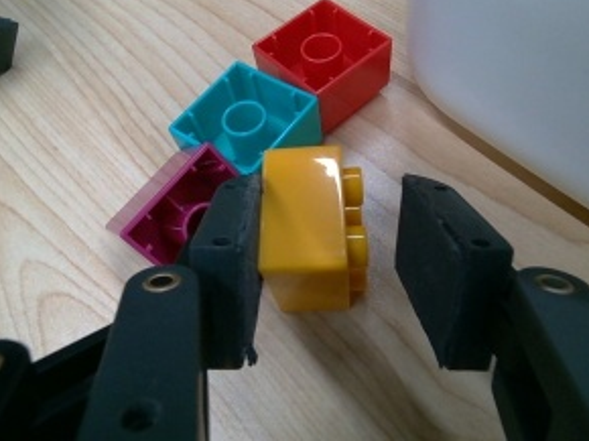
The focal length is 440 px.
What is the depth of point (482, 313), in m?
0.074
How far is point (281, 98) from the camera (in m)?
0.131
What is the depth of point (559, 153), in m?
0.106
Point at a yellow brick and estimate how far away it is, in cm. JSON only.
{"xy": [313, 222], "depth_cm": 8.4}
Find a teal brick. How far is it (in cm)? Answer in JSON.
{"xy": [246, 120], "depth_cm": 13.2}
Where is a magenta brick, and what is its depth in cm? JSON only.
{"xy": [171, 212], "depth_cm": 11.4}
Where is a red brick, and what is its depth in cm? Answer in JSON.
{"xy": [323, 55], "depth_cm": 14.3}
